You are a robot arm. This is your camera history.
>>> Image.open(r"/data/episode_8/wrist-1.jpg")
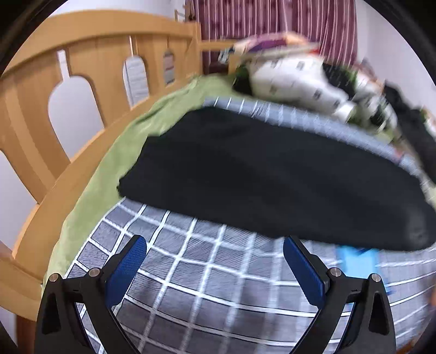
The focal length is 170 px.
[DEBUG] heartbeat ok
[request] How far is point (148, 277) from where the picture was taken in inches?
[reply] Point (148, 277) has a depth from the camera of 6.9 inches.
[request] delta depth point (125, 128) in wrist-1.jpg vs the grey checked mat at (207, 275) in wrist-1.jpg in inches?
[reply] Relative to the camera, point (125, 128) in wrist-1.jpg is deeper than the grey checked mat at (207, 275) in wrist-1.jpg by 8.7 inches.
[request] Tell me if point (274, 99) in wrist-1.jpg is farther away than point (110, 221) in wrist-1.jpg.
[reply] Yes
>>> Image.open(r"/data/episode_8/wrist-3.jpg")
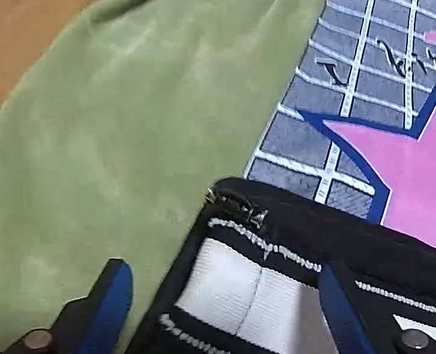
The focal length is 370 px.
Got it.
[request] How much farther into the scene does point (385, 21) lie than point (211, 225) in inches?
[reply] The distance from the camera to point (385, 21) minus the distance to point (211, 225) comes out to 6.2 inches.
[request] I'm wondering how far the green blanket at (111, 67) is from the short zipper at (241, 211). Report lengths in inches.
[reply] A string stretched from the short zipper at (241, 211) to the green blanket at (111, 67) would measure 6.3 inches.
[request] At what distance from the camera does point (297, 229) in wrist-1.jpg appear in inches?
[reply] The depth of point (297, 229) in wrist-1.jpg is 8.4 inches.
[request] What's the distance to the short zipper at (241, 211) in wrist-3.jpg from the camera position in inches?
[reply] The camera's distance to the short zipper at (241, 211) in wrist-3.jpg comes out to 5.1 inches.
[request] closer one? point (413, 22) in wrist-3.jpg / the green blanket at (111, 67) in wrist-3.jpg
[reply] In the comparison between point (413, 22) in wrist-3.jpg and the green blanket at (111, 67) in wrist-3.jpg, the closer to the camera is the green blanket at (111, 67) in wrist-3.jpg.
